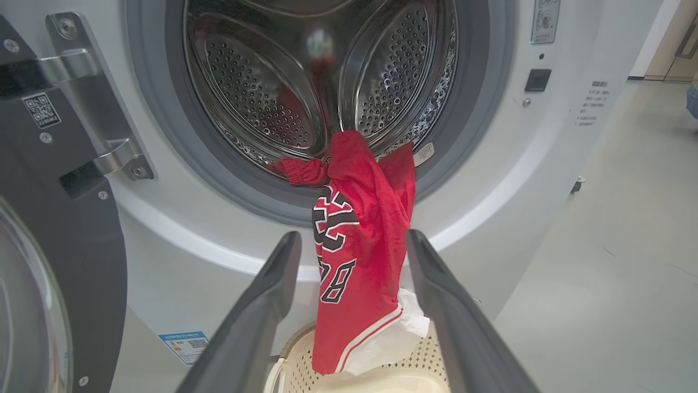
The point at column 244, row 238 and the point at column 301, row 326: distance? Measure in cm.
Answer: 16.5
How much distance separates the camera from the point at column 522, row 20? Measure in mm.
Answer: 214
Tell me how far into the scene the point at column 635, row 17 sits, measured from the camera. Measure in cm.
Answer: 20.1
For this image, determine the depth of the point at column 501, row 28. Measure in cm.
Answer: 21.5
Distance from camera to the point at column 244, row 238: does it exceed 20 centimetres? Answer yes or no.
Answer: Yes.
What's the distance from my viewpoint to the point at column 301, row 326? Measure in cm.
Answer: 39.0
